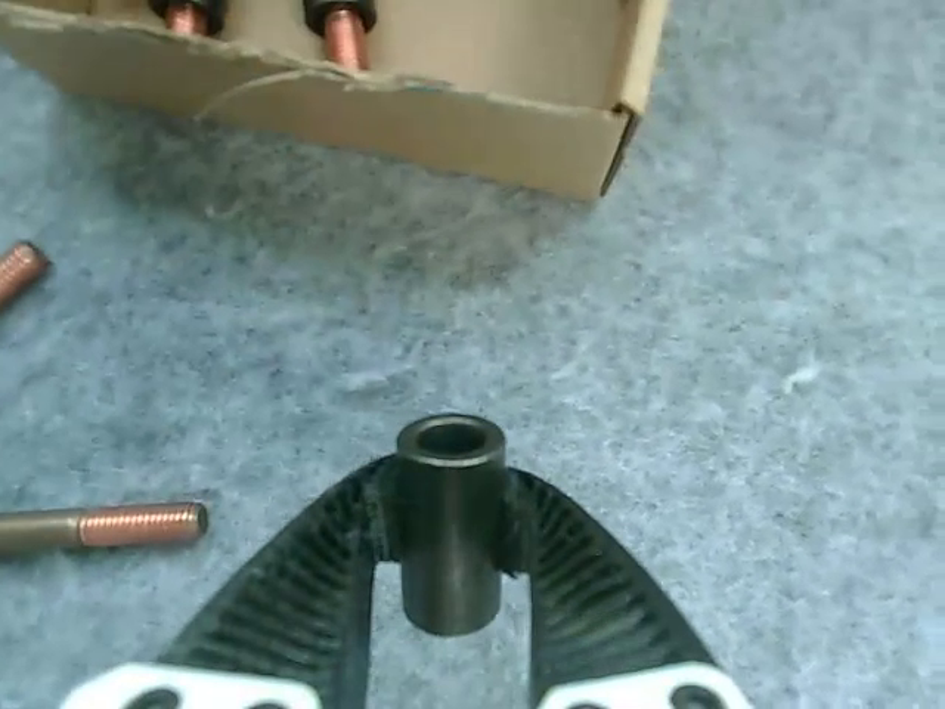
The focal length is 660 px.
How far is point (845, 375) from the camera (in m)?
0.171
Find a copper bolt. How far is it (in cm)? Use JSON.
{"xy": [346, 37], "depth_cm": 16.9}
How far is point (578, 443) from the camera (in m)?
0.172
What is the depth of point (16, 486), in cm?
17.6
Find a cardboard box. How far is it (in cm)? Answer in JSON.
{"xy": [440, 87], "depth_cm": 12.7}
